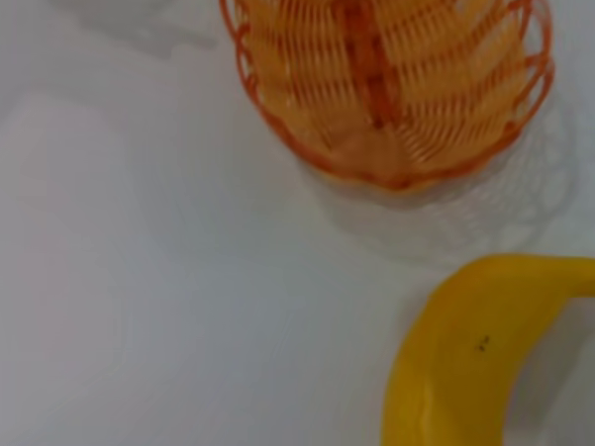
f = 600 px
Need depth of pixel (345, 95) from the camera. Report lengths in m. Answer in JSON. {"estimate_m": 0.270}
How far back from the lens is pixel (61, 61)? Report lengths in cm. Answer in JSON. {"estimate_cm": 30.0}
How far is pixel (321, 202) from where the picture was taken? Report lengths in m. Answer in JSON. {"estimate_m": 0.255}
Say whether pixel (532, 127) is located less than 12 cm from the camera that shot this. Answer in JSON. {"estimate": false}
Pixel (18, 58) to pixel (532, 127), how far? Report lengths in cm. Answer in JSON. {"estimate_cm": 24.8}
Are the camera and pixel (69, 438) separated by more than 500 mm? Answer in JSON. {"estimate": false}
